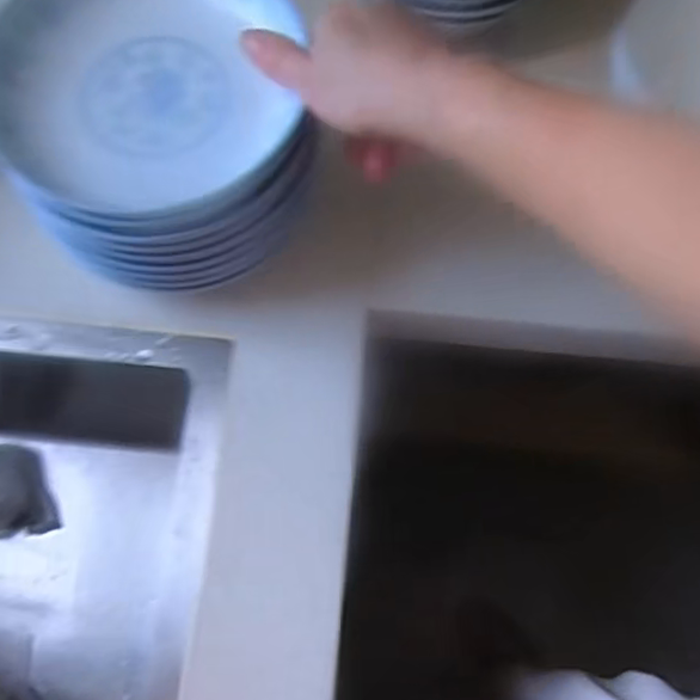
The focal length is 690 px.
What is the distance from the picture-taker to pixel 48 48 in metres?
0.404

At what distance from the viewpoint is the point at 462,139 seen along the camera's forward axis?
0.303m

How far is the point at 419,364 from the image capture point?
3.156 feet

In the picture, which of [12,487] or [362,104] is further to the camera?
[12,487]

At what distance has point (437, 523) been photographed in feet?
3.219

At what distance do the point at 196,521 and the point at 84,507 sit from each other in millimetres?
230

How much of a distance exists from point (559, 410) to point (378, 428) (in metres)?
0.250

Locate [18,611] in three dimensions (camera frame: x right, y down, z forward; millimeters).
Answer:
(-282, 222, 567)

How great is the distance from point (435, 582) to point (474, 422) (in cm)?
24.1

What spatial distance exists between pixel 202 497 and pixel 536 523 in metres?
0.672

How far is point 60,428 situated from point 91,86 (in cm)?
32.3

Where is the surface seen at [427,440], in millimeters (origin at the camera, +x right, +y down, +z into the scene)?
(110, 130, 980)

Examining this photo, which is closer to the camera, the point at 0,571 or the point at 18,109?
the point at 18,109

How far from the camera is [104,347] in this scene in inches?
17.60

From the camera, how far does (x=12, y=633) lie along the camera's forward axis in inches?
22.01

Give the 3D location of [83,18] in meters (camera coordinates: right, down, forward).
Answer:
(-0.152, -0.187, 0.411)

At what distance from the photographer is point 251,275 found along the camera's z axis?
0.450 meters

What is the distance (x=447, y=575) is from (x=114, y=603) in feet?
1.829

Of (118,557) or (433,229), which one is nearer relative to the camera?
(433,229)

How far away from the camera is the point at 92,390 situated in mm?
614

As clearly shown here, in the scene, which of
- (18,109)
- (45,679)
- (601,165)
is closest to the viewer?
(601,165)

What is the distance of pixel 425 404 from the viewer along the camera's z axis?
97.1cm

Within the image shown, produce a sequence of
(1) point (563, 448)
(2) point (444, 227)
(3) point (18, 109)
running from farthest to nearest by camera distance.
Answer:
1. (1) point (563, 448)
2. (2) point (444, 227)
3. (3) point (18, 109)
